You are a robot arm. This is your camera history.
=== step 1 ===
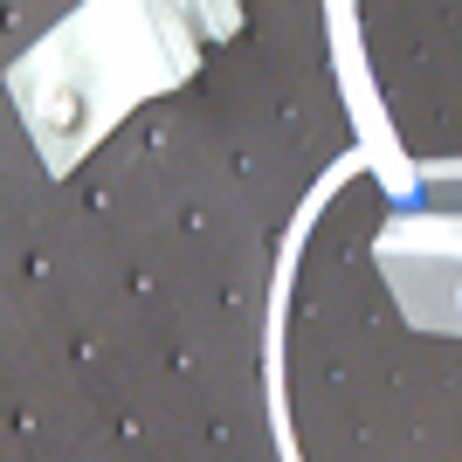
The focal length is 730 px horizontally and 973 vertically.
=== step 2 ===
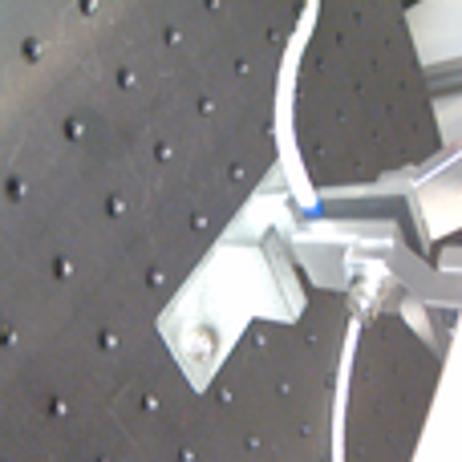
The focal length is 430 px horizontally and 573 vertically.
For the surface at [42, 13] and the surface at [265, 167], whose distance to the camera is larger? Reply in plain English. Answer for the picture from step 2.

The surface at [265, 167] is the farther one.

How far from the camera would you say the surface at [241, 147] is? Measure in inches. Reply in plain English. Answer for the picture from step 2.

7.1in from the camera.

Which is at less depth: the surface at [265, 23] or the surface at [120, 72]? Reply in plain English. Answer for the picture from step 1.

Should be the surface at [120, 72].

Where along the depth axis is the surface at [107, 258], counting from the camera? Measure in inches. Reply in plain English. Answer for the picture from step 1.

8.9in or so.

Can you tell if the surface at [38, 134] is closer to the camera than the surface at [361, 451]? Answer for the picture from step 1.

yes

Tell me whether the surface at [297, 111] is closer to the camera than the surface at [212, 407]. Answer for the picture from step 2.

no

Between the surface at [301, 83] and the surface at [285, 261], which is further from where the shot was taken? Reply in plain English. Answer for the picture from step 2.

The surface at [301, 83] is further away.

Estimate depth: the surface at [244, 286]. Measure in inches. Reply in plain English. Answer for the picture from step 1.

It's about 10.0in away.

